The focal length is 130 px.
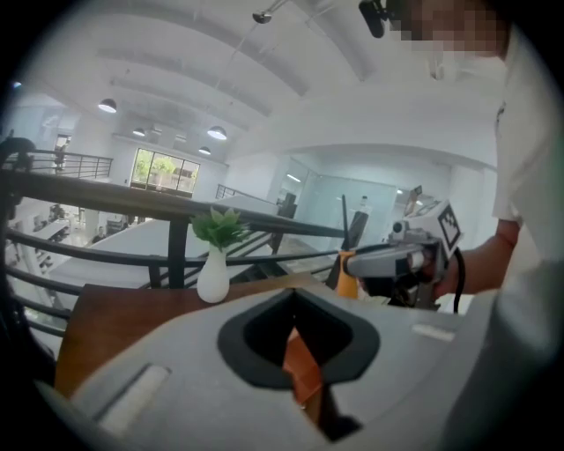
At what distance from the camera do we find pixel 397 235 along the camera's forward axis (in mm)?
180

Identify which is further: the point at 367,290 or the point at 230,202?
the point at 230,202

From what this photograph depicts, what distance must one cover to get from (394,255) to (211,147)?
7.589m

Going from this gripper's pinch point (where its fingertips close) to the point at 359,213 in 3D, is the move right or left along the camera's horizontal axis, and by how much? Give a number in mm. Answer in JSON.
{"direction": "right", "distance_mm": 913}

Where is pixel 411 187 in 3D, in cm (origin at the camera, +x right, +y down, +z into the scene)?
(301.4, -91.1, 253.6)

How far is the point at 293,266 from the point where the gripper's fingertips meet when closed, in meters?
2.898

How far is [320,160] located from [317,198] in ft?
4.424

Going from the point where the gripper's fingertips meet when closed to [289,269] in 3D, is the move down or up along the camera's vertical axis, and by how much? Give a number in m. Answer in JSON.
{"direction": "down", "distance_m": 0.820}

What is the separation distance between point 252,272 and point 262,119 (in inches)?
184.90

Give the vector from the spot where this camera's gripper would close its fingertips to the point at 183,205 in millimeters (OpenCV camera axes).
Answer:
(-344, -113, 252)

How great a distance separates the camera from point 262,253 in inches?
106.57

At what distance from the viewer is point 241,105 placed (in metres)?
3.192

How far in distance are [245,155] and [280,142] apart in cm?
197.2

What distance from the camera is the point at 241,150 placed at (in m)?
4.683

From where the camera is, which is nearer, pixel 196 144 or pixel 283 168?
pixel 283 168

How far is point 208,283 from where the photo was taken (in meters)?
0.341

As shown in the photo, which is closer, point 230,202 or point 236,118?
point 230,202

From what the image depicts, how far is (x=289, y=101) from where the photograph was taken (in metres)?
2.909

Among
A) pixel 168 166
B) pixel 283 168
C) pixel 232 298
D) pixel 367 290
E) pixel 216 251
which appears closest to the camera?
pixel 367 290

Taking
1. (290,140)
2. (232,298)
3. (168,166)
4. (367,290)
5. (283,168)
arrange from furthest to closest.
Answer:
(168,166), (283,168), (290,140), (232,298), (367,290)

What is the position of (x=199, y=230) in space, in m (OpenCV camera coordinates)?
(-0.230, 0.016, 0.308)

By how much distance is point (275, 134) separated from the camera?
3.124 meters

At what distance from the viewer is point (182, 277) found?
411mm

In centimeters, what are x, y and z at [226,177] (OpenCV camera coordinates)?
(-309.0, -230.9, 604.4)

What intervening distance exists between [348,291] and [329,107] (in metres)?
3.045

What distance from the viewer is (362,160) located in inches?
134.31

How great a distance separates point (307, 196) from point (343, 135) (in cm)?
300.8
